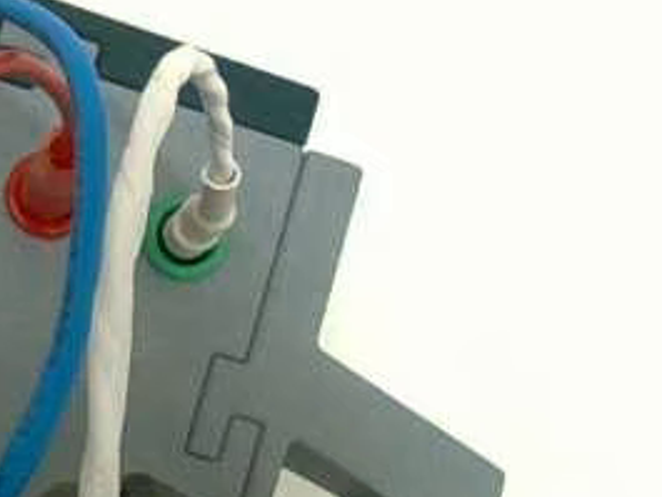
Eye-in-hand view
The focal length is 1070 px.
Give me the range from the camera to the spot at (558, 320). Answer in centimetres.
29.2 centimetres

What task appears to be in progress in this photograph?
The task appears to involve plugging cables into, or unplugging them from, a panel of sockets.

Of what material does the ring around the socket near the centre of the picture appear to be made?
Green plastic

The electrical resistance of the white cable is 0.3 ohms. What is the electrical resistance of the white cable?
The electrical resistance of the white cable is 0.3 ohms.

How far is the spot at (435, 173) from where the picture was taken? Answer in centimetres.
28.7 centimetres

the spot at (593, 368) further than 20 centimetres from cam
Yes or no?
Yes

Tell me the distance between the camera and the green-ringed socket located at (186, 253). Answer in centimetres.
16.5 centimetres

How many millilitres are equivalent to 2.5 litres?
2,500 millilitres

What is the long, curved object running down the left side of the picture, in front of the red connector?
It is a blue cable.

